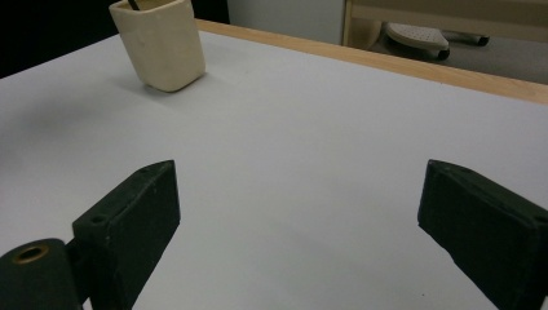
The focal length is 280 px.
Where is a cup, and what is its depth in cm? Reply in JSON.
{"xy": [157, 29], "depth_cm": 32.8}
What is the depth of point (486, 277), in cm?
7.2
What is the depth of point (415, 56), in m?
1.699
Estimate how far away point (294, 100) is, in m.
0.356
